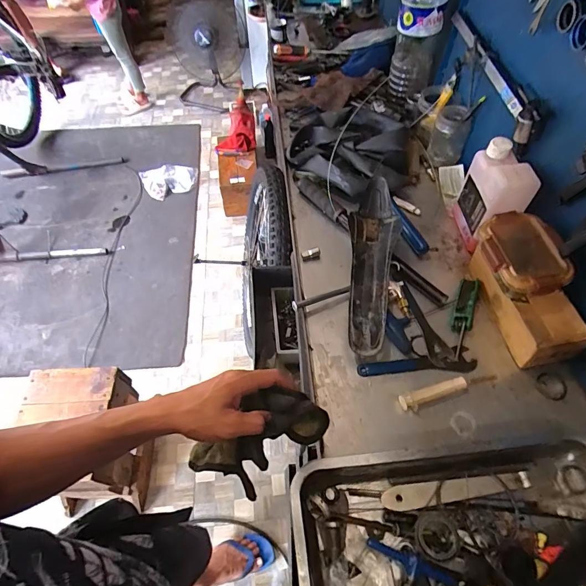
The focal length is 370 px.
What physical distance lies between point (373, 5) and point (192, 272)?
4.033 feet

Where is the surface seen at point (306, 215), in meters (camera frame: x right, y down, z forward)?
(0.028, -0.169, 0.811)

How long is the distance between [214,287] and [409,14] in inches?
49.34

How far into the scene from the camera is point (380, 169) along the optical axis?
2.653ft

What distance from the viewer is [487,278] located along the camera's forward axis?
0.661 m

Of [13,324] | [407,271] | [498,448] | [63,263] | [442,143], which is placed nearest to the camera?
[498,448]

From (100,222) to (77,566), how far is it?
1877 millimetres

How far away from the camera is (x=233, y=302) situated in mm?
1679

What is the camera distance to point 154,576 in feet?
1.548

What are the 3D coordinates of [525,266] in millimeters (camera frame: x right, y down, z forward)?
(362, -42, 582)

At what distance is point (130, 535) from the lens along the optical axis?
1.654ft

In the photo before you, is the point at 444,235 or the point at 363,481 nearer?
the point at 363,481

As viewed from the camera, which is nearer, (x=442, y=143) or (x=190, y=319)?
(x=442, y=143)

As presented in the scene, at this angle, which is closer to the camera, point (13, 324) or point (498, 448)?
point (498, 448)

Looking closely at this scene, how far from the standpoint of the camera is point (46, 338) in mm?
1560

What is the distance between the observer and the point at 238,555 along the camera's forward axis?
1143 mm

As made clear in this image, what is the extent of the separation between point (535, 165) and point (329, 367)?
1.597ft

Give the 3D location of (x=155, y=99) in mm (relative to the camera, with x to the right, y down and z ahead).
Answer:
(-890, -1253, 2425)

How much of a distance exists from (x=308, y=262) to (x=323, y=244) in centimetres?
5.1

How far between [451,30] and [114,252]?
1.583 meters

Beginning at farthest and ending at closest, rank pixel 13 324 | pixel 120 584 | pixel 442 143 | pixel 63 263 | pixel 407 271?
pixel 63 263 → pixel 13 324 → pixel 442 143 → pixel 407 271 → pixel 120 584

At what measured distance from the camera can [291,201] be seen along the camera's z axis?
839mm

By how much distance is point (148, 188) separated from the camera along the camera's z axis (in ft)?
6.472
